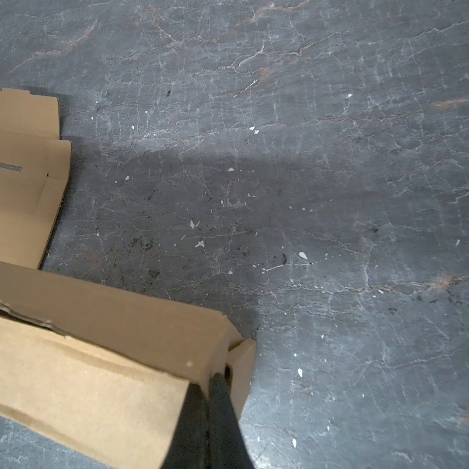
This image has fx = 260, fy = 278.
**Relative to the gripper, is the box located at (33, 357) on the left? Answer yes or no.**
Yes

**How far does the TCP still need to travel forward to reach the level of the box located at (33, 357)? Answer in a sentence.**
The remaining forward travel before the fingers are even with the box located at (33, 357) is 2.8 centimetres.

